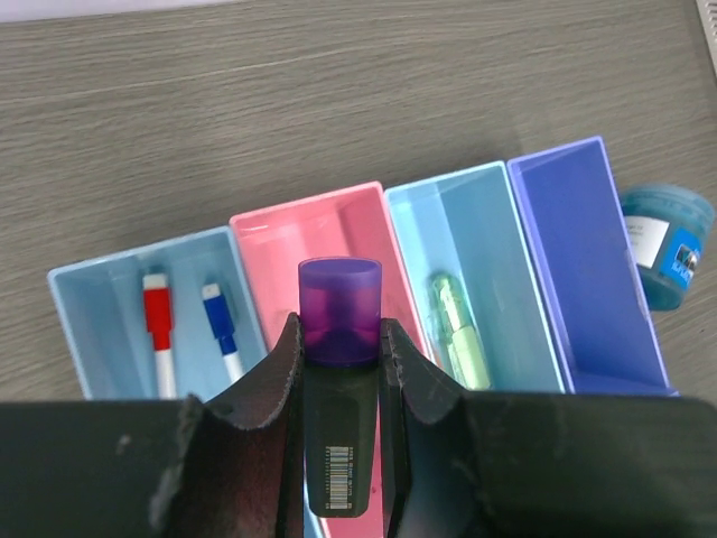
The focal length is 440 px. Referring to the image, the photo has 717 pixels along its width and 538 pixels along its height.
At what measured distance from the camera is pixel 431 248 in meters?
0.300

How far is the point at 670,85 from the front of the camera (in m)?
0.382

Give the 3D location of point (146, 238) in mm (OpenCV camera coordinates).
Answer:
(-122, -19, 251)

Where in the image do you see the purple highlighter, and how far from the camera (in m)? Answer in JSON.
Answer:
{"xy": [340, 294], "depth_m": 0.127}

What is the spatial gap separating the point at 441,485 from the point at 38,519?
0.043 m

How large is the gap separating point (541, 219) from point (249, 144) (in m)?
0.211

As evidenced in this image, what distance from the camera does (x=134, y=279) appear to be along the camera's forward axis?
244 mm

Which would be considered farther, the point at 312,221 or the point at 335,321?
the point at 312,221

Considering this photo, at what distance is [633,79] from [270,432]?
43.5cm

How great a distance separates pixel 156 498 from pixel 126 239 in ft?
0.807

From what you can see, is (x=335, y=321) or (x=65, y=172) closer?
(x=335, y=321)

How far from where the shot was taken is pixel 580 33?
1.167 feet

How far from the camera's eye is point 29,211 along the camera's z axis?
0.766ft

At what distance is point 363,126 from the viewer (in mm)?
295

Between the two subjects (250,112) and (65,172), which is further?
(250,112)

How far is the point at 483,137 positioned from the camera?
32.3 centimetres

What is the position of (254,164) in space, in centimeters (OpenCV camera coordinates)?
(-6.5, -6.6, 27.2)

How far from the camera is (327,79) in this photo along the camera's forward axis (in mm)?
289
